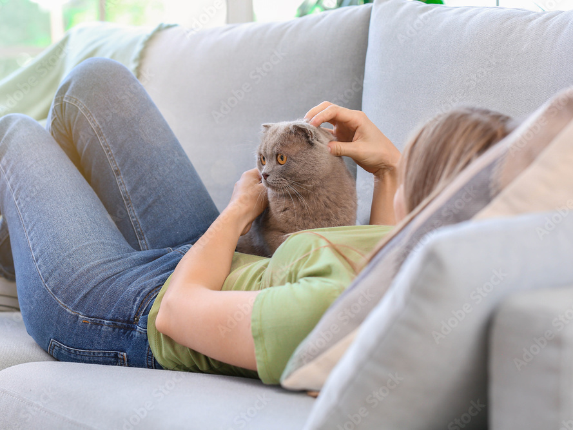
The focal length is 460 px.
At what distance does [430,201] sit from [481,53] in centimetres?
86

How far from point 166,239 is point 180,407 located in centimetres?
61

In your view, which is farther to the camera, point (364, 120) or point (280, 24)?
point (280, 24)

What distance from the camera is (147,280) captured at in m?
0.97

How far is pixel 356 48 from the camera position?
153cm

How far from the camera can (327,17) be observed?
1.63 meters

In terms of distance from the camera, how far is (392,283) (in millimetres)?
485

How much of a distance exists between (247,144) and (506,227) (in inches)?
50.1

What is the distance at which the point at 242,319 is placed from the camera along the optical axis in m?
0.69

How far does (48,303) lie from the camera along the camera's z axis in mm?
980

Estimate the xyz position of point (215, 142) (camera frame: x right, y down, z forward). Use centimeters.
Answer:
(-26, -27, 168)

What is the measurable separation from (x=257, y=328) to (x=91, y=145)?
85cm

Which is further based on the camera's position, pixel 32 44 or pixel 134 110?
pixel 32 44

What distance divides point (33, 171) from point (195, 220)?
1.34ft

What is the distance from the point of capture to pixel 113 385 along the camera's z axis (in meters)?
0.73

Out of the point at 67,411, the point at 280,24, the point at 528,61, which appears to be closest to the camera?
the point at 67,411

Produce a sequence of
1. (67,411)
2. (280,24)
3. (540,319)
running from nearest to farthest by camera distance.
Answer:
(540,319) < (67,411) < (280,24)

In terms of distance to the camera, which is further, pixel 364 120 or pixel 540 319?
pixel 364 120

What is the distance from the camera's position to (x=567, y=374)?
395 mm

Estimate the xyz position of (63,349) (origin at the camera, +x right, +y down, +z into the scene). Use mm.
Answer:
(-469, 282, 964)

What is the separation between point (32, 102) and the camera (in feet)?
7.23

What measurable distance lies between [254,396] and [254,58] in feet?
4.29

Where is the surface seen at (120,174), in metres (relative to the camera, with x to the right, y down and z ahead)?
(-0.45, -0.11, 1.23)
